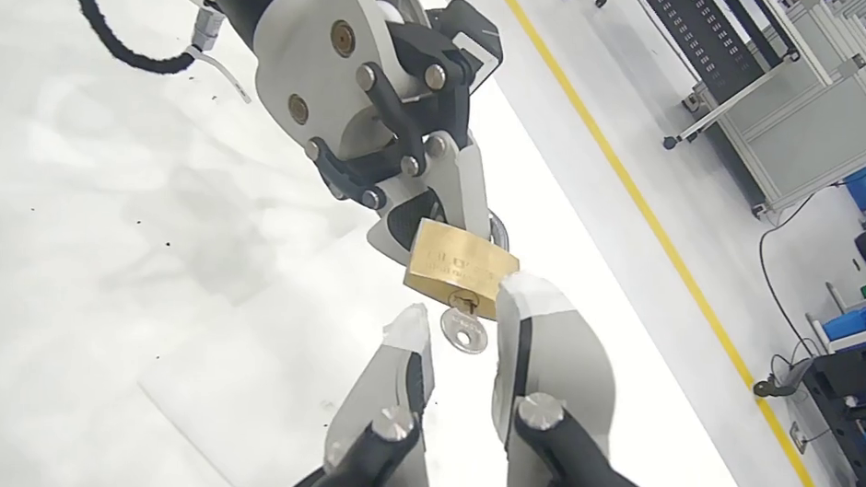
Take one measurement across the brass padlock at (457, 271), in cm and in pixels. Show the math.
Actual size ≈ 2.9 cm
Endpoints: (444, 303), (474, 234)
Size in the image = √((474 - 444)² + (303 - 234)²) = 75 px
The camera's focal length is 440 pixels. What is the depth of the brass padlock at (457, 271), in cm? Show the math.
Distance = focal length · actual size / size in the image = 440 · 2.9 / 75 = 17.0 cm
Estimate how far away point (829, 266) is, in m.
3.420
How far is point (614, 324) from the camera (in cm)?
52.0
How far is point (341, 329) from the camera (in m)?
0.343
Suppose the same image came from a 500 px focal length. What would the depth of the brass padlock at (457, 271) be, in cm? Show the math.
Distance = focal length · actual size / size in the image = 500 · 2.9 / 75 = 19.3 cm
